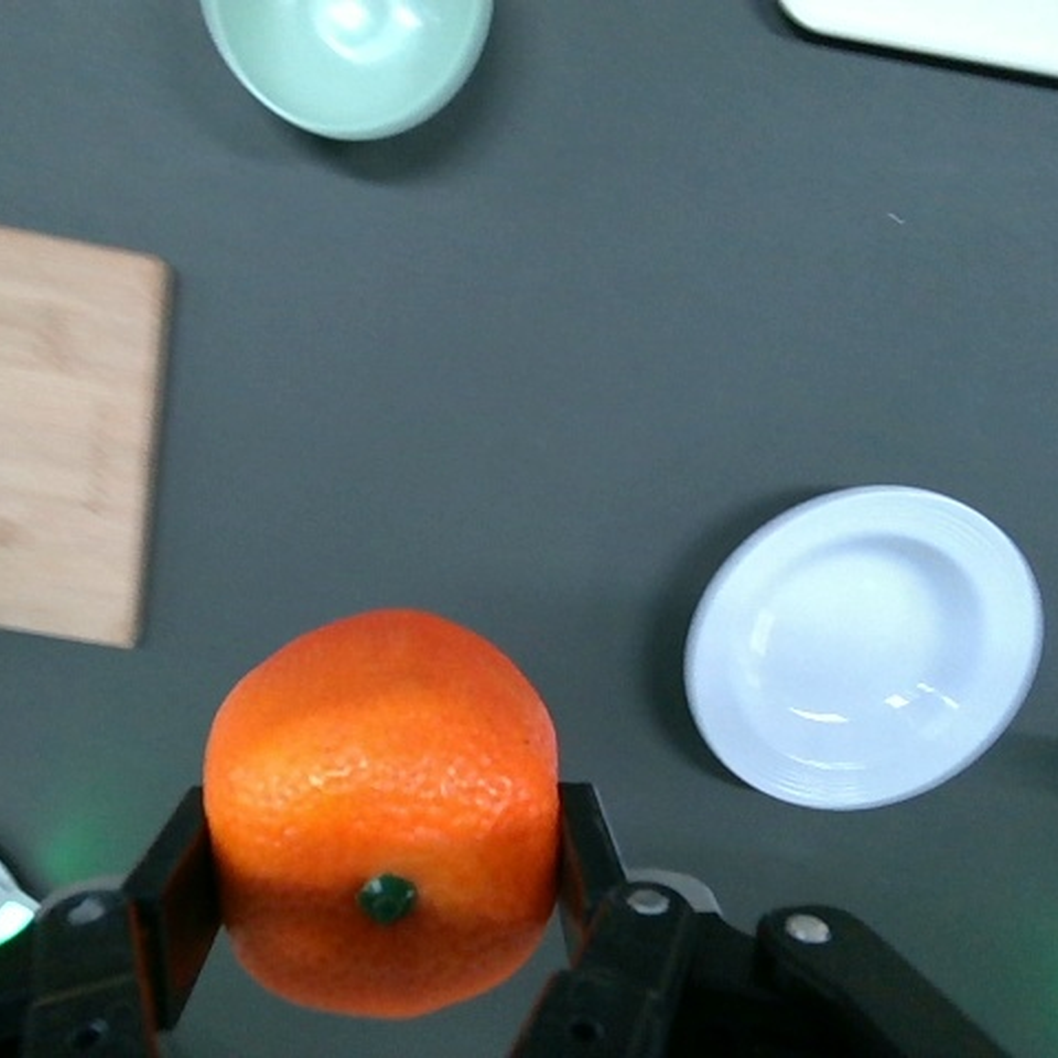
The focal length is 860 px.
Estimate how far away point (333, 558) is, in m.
0.537
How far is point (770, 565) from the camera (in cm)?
50.8
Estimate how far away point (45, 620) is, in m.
0.534
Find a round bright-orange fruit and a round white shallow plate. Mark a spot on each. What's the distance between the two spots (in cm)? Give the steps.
Round bright-orange fruit: at (382, 805), depth ≈ 12.6 cm
Round white shallow plate: at (862, 649), depth ≈ 54.7 cm
Gap across the image ≈ 27.9 cm
Depth gap = 54.7 - 12.6 = 42.1 cm
Total distance = √(gap across the image² + depth gap²) = √(27.9² + 42.1²) = 50.5 cm
